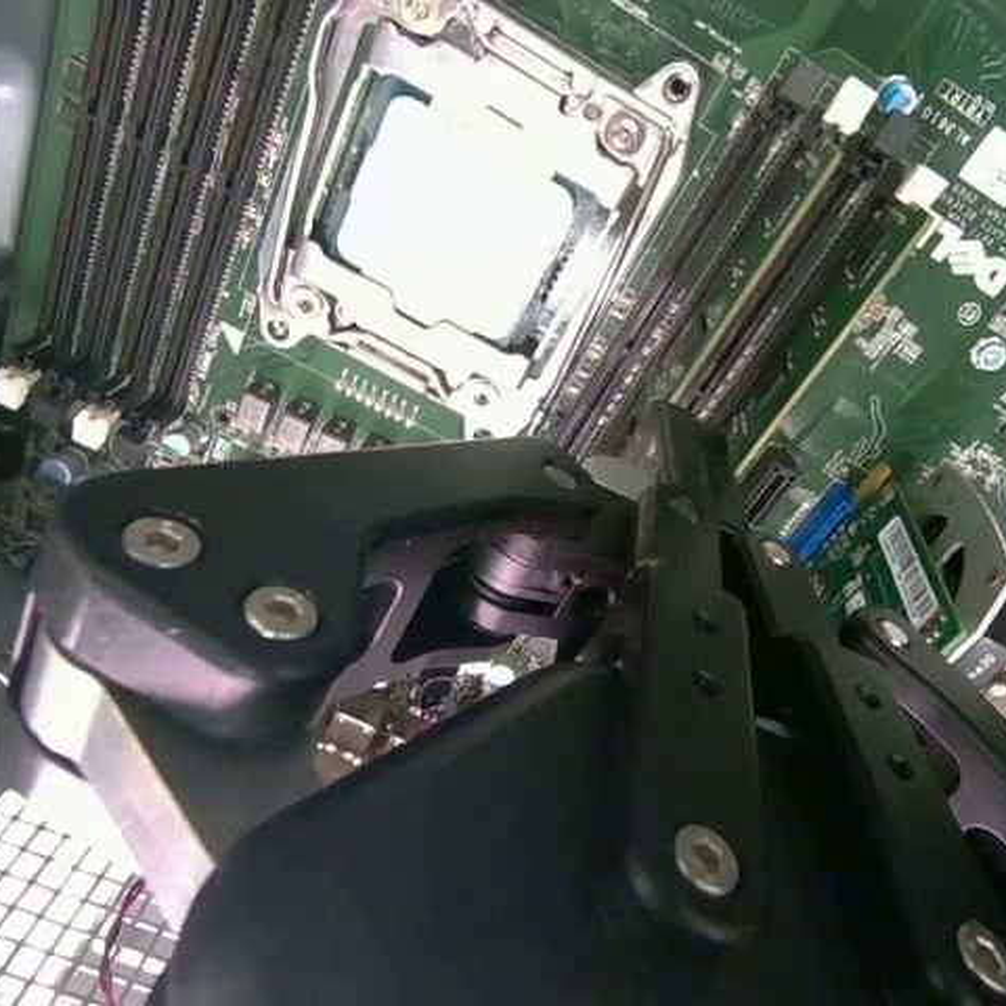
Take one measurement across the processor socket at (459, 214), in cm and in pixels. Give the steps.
True size ≈ 7.4 cm
Opposite edges: (301, 168), (626, 264)
Size in the image = √((626 - 301)² + (264 - 168)²) = 339 px
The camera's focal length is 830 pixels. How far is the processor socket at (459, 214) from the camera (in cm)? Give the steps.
Depth = focal length · true size / size in the image = 830 · 7.4 / 339 = 18.1 cm
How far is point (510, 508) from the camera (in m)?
0.108
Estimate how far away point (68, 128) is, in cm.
18.0
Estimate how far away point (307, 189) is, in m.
0.182
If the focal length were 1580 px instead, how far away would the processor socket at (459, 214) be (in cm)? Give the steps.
Depth = focal length · true size / size in the image = 1580 · 7.4 / 339 = 34.5 cm
